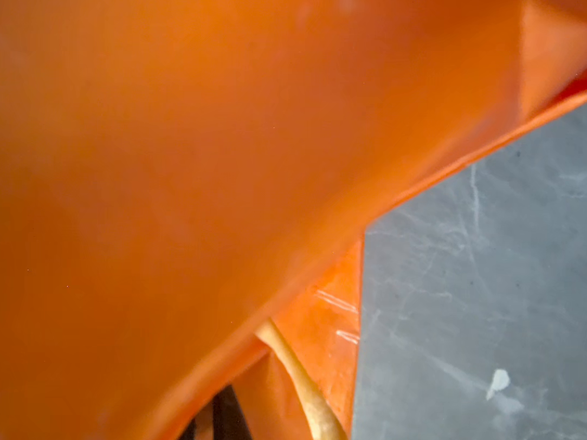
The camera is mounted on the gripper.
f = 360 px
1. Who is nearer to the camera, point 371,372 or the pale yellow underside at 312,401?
Going with the pale yellow underside at 312,401.
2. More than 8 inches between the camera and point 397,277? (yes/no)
No
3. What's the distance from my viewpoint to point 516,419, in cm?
Looks like 16.8 centimetres.
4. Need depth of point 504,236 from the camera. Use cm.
The camera is 17.6 centimetres from point 504,236.
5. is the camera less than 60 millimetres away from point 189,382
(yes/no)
No
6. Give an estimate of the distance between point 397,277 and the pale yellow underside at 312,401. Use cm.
It's about 5.4 centimetres.
